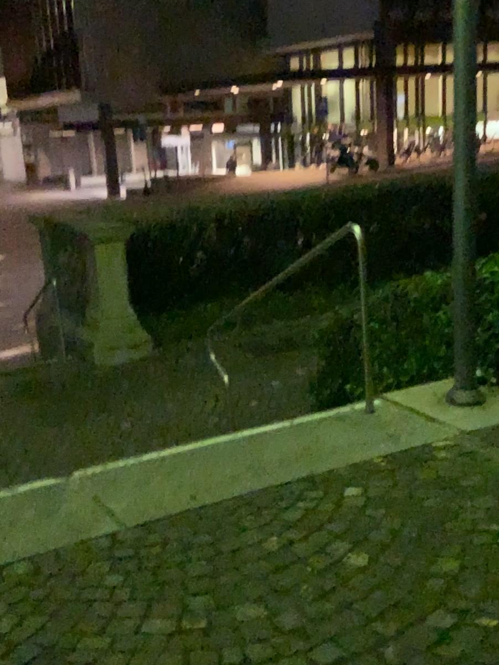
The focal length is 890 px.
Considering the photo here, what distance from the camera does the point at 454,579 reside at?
9.20ft

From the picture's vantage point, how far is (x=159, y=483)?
3780mm

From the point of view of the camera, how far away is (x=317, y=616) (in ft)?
8.72

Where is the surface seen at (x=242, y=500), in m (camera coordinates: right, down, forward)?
(-0.03, 0.67, 3.57)

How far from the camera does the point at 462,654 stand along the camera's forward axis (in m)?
2.41

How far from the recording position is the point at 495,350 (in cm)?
489

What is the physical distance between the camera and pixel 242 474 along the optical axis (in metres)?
3.81

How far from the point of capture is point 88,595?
288 centimetres

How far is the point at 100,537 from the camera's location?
3325 millimetres

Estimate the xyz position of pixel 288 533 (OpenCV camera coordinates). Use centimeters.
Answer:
(14, 73, 324)

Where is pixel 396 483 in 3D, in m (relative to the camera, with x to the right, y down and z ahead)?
(0.60, 0.62, 3.60)

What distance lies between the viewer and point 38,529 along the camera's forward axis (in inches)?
134
